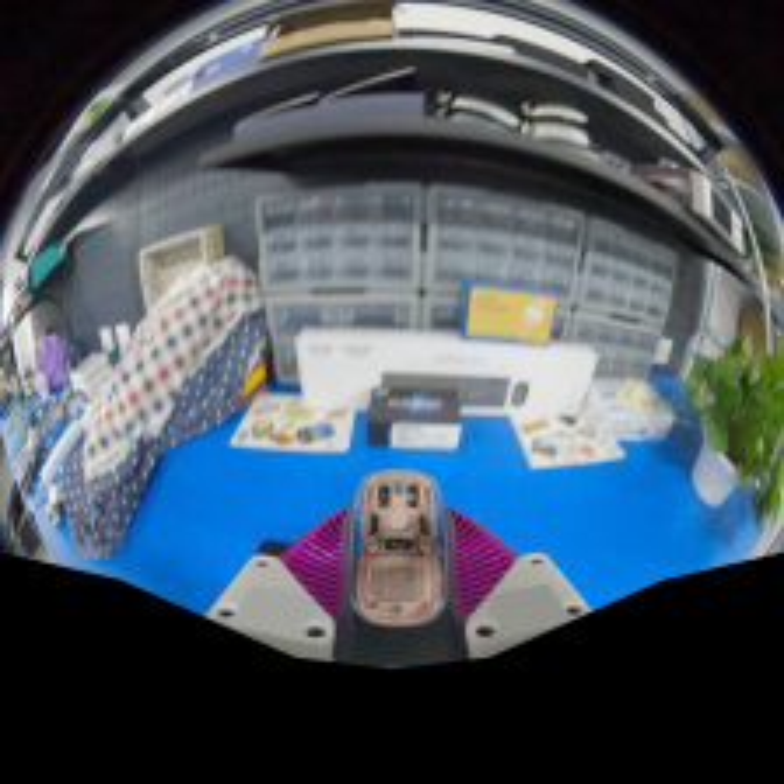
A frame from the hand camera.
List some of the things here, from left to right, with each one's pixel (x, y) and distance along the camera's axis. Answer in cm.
1. sticker sheet: [274, 418]; 53.4 cm
2. white keyboard box: [341, 369]; 51.6 cm
3. small black box: [407, 418]; 46.0 cm
4. yellow box: [491, 313]; 44.5 cm
5. sticker sheet: [547, 442]; 47.8 cm

